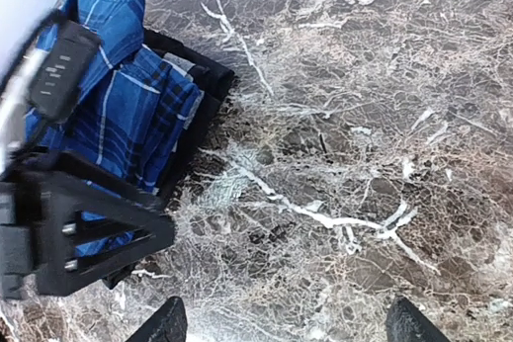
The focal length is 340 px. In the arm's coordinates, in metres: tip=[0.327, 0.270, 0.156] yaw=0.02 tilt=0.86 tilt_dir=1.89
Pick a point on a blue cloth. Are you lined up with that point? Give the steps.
Blue cloth: at (137, 103)
Spot straight below the gripper: (353, 285)
Offset right in the image: about -0.140 m
Offset up in the image: about 0.128 m
Image right, in the arm's axes = (cos(yaw), sin(yaw)) = (cos(0.02), sin(0.02)) = (1.000, 0.020)
Image up, in the arm's axes = (-sin(yaw), cos(yaw)) = (-0.020, 1.000)
Move = offset right * image right + offset up * image up = -0.140 * (1.000, 0.020) + 0.128 * (-0.020, 1.000) = (-0.143, 0.125) m
New position = tip + move = (0.327, 0.270) + (-0.143, 0.125) = (0.184, 0.395) m
Distance to move = sqrt((-0.143)^2 + 0.125^2) = 0.190 m
Lined up (within 0.02 m)? 0.190 >= 0.02, so no
